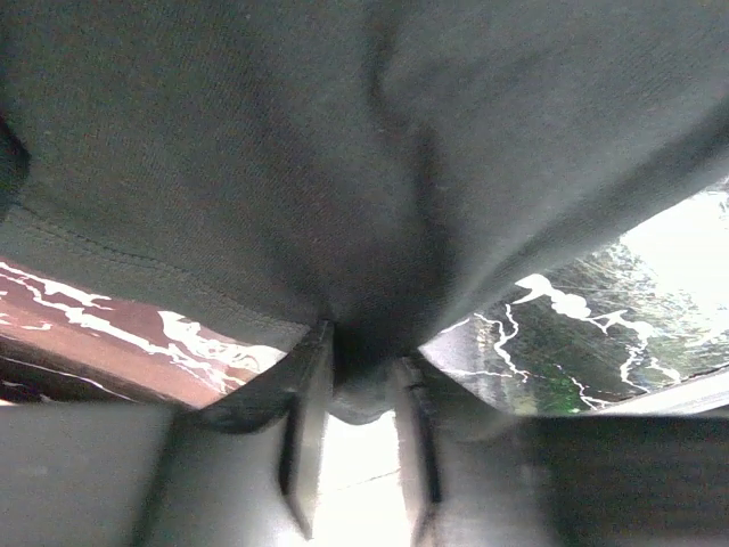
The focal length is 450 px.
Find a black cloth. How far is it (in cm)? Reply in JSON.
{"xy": [259, 170], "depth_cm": 10.7}
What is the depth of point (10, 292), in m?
0.160
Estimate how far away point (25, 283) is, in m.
0.155
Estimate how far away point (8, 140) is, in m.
0.105
